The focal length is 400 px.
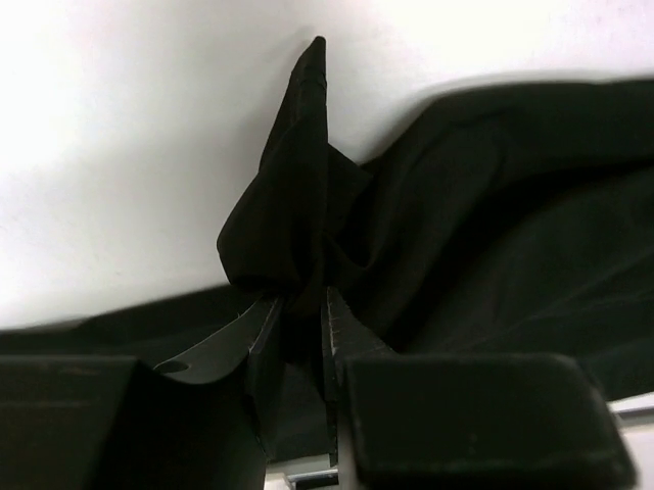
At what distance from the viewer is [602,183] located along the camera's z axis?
0.570 feet

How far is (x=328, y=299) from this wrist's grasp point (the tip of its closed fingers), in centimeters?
2.5

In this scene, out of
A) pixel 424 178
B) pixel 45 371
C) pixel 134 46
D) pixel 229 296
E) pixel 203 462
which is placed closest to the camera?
pixel 45 371

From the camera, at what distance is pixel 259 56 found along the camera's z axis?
138mm

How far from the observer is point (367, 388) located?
3.6 cm

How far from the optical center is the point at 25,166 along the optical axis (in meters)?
0.16

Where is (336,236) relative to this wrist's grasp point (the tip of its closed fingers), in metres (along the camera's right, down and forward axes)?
(0.013, -0.022, 0.034)

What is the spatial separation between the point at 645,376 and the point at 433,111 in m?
0.27

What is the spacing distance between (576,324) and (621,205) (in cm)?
8.8

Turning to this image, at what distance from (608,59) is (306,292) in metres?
0.14

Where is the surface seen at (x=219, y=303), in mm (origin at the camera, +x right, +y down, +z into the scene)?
(-55, 30, 219)

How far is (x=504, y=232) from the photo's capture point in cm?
18.4

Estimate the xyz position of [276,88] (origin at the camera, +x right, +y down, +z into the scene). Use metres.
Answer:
(-0.016, -0.059, 0.146)

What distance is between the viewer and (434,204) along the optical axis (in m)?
0.17

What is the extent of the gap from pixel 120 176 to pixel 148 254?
44 mm

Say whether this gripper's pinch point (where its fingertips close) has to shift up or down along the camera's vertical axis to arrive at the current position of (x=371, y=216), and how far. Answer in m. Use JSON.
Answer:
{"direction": "up", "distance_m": 0.031}

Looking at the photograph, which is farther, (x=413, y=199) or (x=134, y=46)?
(x=413, y=199)

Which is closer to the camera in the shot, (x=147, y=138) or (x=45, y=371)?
(x=45, y=371)

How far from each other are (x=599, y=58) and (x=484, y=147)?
48mm

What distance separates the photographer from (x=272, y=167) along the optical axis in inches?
5.67

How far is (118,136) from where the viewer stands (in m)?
0.15

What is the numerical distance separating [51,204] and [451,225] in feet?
0.58

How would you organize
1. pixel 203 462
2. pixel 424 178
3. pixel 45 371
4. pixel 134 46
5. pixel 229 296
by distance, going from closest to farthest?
1. pixel 45 371
2. pixel 203 462
3. pixel 134 46
4. pixel 424 178
5. pixel 229 296

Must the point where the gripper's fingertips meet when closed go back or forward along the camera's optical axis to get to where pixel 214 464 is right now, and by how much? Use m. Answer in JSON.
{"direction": "back", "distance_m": 0.085}

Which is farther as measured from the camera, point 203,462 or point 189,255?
point 189,255

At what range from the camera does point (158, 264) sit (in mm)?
199

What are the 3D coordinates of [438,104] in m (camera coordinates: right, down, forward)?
(0.045, -0.055, 0.151)
